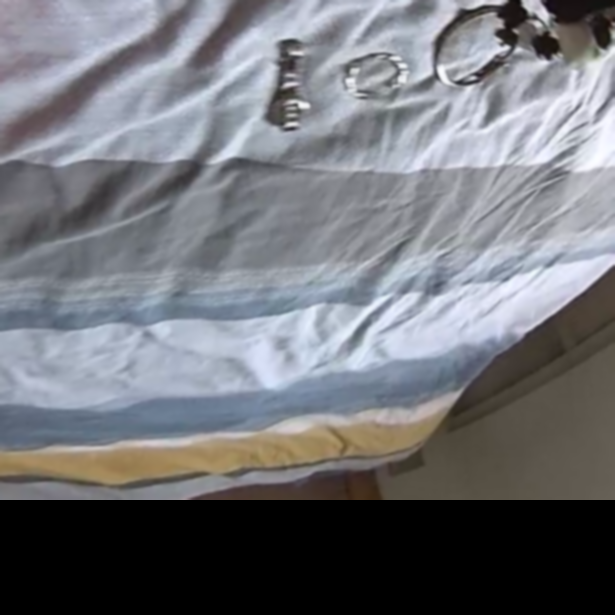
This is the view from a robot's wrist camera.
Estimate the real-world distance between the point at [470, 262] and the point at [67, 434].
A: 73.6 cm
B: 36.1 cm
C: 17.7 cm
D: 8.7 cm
A: 73.6 cm
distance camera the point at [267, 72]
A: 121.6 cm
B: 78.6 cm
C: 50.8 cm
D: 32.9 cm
D: 32.9 cm
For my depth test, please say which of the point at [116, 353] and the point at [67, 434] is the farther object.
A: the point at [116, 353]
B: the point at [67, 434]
B: the point at [67, 434]
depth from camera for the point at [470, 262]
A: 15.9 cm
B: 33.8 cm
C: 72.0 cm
C: 72.0 cm
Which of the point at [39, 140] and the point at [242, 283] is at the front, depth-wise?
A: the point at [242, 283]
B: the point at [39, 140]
B: the point at [39, 140]
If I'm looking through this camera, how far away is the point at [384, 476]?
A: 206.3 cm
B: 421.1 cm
A: 206.3 cm
